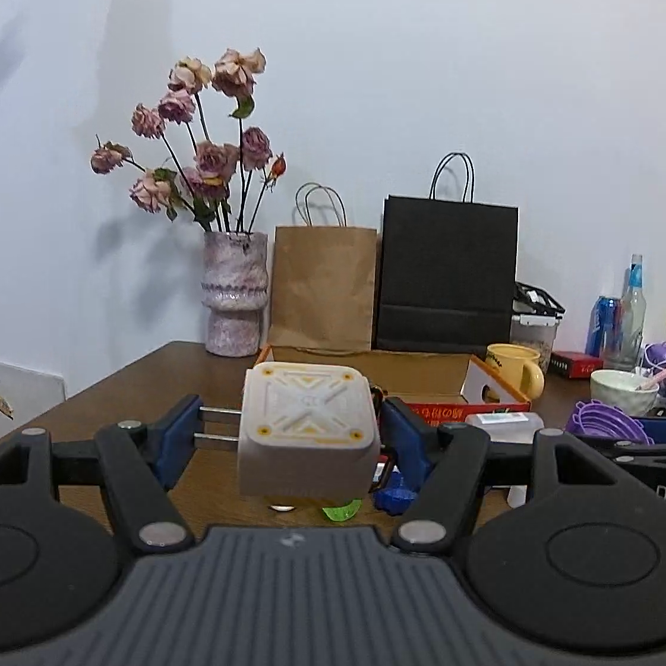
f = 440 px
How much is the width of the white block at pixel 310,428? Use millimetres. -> 39
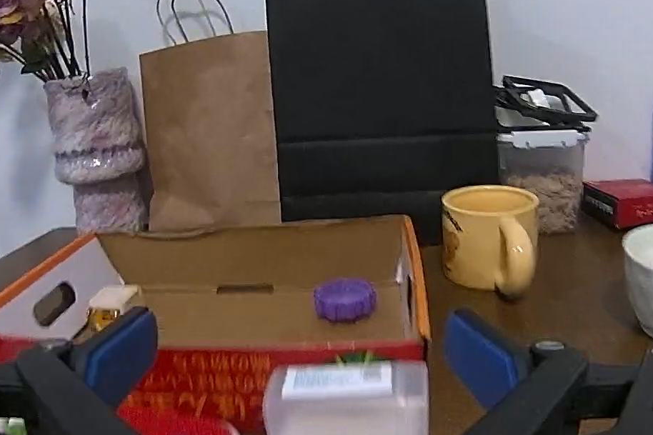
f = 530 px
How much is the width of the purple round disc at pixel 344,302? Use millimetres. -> 55
